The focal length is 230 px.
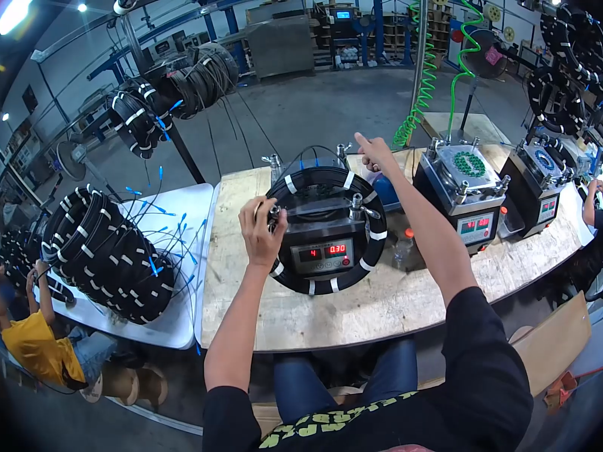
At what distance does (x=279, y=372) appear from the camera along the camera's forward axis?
620 mm

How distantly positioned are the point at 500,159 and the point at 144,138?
157.6 cm

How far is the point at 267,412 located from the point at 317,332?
0.360 meters

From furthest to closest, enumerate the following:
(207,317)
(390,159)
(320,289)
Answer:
(207,317) → (320,289) → (390,159)

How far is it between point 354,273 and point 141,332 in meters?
0.806

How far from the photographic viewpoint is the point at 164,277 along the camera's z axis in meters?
0.689

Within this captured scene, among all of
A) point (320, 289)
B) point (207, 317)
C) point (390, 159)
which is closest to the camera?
point (390, 159)

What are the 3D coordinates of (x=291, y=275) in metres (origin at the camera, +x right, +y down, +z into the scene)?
(-0.025, 0.126, 0.580)

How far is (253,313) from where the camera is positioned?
423mm

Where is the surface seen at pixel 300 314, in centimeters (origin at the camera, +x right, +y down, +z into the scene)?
(-0.5, 25.9, 64.2)

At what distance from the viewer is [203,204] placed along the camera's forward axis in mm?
956

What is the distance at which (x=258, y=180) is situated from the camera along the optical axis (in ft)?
3.144

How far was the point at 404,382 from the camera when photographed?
0.529 m

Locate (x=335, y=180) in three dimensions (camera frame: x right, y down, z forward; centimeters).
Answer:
(6.9, -9.4, 46.9)

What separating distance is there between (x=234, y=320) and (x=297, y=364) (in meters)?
0.384

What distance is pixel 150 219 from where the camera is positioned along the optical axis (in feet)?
3.054

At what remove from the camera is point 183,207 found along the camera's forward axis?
97.7 centimetres

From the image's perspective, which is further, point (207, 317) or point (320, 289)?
point (207, 317)

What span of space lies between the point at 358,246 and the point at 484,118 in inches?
115.23

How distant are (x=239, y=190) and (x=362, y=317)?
0.678 meters

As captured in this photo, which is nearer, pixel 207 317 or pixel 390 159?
pixel 390 159

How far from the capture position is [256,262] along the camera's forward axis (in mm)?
484
